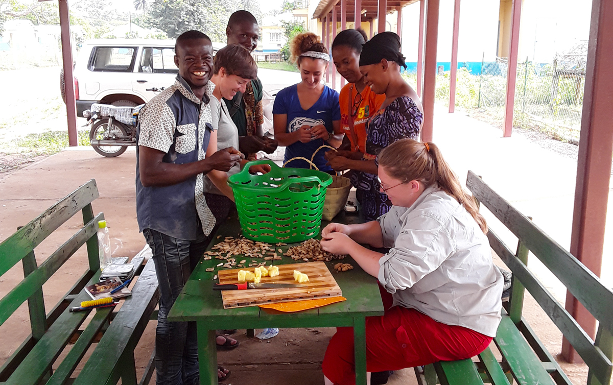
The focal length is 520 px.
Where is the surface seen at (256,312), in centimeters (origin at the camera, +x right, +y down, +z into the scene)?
(-18, 42, 181)

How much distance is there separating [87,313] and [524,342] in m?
2.19

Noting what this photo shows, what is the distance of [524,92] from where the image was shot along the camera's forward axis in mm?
13836

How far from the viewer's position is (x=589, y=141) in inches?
115

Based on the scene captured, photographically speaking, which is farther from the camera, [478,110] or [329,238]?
[478,110]

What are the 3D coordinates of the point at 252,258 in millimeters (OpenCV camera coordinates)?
(-243, 295, 2318)

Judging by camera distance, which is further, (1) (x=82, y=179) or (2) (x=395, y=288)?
(1) (x=82, y=179)

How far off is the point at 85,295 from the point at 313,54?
2.12m

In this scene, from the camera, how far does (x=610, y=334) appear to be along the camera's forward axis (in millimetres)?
1806

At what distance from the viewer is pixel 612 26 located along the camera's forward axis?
9.12 feet

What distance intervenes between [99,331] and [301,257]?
3.73 ft

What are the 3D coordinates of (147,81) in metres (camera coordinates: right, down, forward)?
(-3.27, -2.29, 10.70)

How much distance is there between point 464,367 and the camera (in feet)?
7.05

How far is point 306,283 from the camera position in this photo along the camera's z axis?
198 centimetres

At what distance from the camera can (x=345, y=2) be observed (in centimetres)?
1514

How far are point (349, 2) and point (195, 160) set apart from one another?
18.4m

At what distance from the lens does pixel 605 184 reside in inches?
116

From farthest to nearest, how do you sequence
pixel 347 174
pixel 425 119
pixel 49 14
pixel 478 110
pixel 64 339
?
pixel 49 14
pixel 478 110
pixel 425 119
pixel 347 174
pixel 64 339

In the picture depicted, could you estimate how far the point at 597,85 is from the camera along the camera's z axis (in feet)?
9.36

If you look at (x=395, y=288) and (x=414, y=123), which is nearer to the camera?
(x=395, y=288)

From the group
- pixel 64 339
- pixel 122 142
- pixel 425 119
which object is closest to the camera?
pixel 64 339

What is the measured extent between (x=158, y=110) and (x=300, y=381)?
1.81 metres

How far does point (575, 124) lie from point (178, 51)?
1097 centimetres
